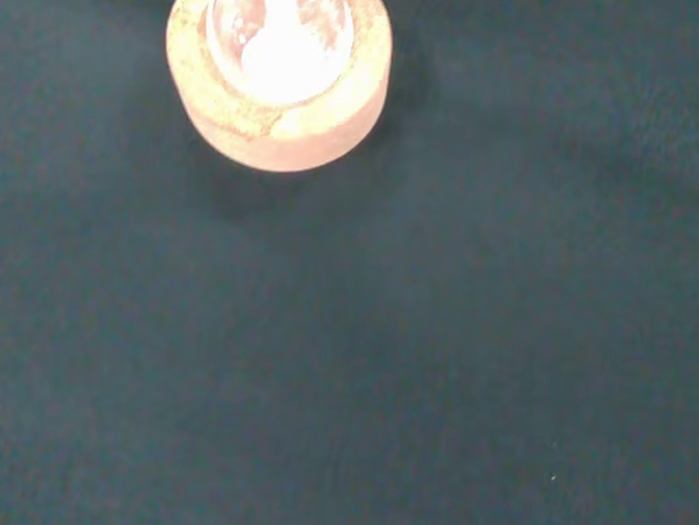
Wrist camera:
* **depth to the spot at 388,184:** 32 cm
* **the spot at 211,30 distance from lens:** 29 cm
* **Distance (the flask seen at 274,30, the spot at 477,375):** 14 cm
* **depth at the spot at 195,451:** 29 cm
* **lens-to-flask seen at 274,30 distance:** 28 cm
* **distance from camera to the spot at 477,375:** 30 cm
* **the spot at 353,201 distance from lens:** 31 cm
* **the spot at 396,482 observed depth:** 29 cm
